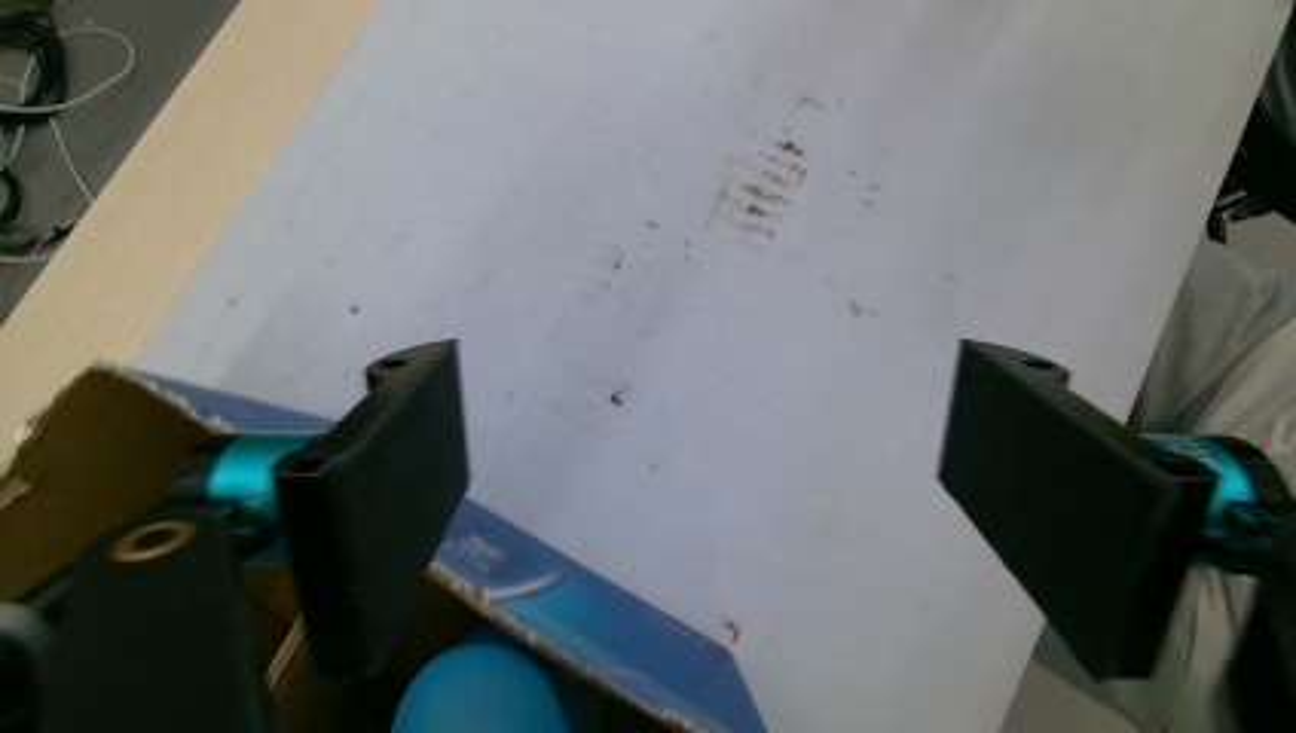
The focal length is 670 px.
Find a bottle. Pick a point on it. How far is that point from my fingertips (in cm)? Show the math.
Where the fingertips would meet: pixel (705, 410), depth ≈ 11.4 cm
Bottle: pixel (481, 688), depth ≈ 18.2 cm
Ahead = object depth - fingertip depth = 18.2 - 11.4 = 6.8 cm
Right of the fingertips ≈ -5.6 cm
Down from the fingertips ≈ 8.1 cm
Straight-line distance = √(ahead² + right² + down²) = √(6.8² + (-5.6)² + 8.1²) = 12.0 cm
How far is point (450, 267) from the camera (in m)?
0.374
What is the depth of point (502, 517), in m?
0.350
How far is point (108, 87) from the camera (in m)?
1.122
